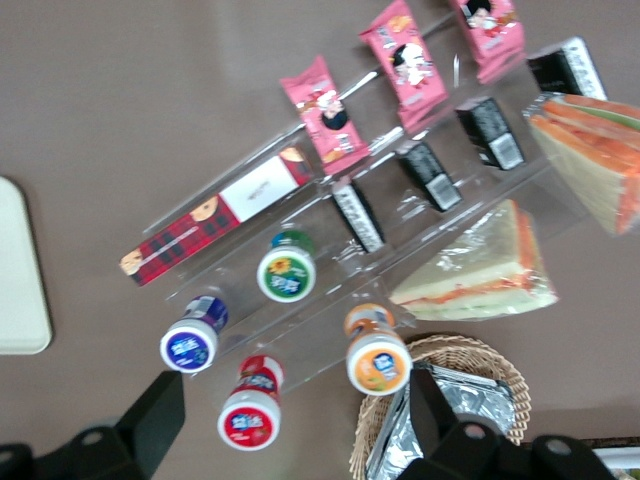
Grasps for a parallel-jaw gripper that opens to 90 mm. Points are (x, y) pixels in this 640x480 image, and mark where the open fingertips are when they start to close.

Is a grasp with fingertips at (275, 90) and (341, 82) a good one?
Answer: Yes

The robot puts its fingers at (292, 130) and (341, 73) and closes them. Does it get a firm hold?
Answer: No

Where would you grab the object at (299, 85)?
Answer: [[281, 102], [353, 105]]

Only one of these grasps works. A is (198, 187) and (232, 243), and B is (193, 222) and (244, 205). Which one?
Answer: A

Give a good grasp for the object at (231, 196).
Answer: [[202, 190], [235, 236]]

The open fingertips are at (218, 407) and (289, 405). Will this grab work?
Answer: Yes

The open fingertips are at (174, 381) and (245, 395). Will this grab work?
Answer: No

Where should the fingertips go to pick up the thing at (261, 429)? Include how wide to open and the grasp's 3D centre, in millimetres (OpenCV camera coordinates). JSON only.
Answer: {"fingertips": [[214, 397], [291, 414]], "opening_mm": 76, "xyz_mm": [-70, 162, 376]}

